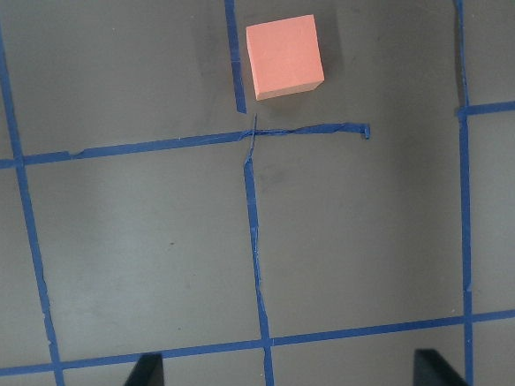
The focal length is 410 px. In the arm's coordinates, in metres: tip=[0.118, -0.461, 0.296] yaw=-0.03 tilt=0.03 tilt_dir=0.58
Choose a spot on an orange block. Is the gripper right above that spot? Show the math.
Orange block: pixel (284, 57)
Where the gripper would land: (261, 243)
Gap right in the image ≈ 0.024 m
Gap up in the image ≈ 0.179 m
Image right, in the arm's axes = (cos(yaw), sin(yaw)) = (cos(-0.03), sin(-0.03)) = (1.000, -0.030)
Image up, in the arm's axes = (-sin(yaw), cos(yaw)) = (0.030, 1.000)
Move = gap right × image right + gap up × image up = 0.024 × (1.000, -0.030) + 0.179 × (0.030, 1.000) = (0.029, 0.178) m
Goal = tip + move = (0.118, -0.461) + (0.029, 0.178) = (0.147, -0.283) m
Length of the move = √(0.029² + 0.178²) = 0.180 m
Lined up (within 0.02 m)? 0.180 ≥ 0.02, so no
